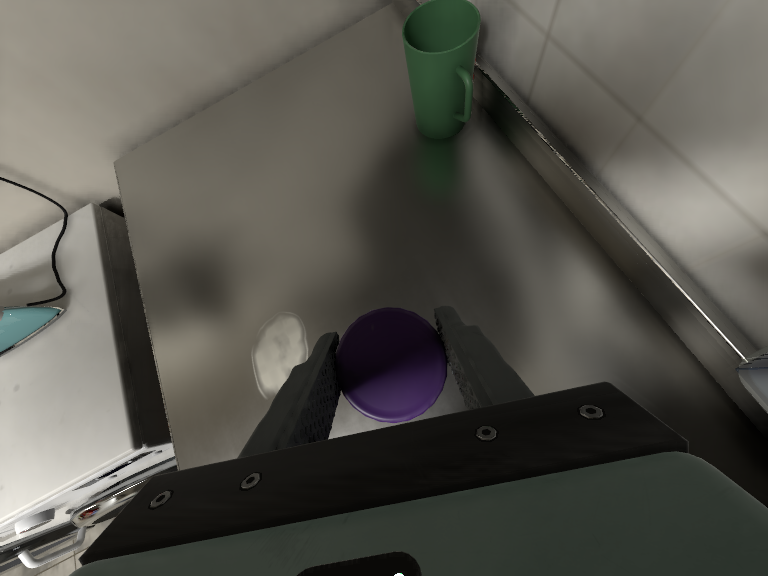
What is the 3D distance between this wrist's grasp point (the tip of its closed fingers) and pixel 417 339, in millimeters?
33

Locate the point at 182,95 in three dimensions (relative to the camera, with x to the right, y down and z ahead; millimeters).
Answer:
(-420, -401, 643)

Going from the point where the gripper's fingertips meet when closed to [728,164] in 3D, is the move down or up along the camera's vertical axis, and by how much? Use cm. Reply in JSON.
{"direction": "up", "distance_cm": 13.4}

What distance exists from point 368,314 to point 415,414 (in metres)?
0.053

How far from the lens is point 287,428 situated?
10.0 cm

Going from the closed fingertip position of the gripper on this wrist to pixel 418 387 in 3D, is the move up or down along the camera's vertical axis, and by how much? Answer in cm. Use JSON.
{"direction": "down", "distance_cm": 1.8}

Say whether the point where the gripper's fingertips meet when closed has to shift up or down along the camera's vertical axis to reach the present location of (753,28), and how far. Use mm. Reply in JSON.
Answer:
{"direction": "up", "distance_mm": 206}

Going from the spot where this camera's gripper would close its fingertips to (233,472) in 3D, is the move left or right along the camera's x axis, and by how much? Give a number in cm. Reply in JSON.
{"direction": "left", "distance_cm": 3.7}

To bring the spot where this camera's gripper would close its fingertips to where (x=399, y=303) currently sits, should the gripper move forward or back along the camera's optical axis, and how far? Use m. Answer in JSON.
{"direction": "forward", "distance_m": 0.275}

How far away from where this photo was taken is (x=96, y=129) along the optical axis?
24.66 inches

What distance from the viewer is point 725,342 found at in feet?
1.062

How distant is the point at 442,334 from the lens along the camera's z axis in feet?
0.497

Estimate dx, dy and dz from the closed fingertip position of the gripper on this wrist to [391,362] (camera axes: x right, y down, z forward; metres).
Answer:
(0.000, 0.007, -0.031)

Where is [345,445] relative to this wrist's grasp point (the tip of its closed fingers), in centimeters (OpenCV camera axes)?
(-1.2, 0.5, -11.4)

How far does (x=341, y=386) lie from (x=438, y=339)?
53mm

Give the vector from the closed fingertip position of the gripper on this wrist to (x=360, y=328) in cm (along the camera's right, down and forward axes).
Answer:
(-1.5, -0.9, -2.6)

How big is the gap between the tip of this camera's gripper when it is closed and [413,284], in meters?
0.285

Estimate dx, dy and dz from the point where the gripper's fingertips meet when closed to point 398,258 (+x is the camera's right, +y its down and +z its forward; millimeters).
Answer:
(19, -76, 296)

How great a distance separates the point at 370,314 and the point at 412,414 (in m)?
0.052

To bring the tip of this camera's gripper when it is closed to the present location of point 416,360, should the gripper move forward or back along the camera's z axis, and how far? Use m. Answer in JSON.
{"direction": "back", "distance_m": 0.032}
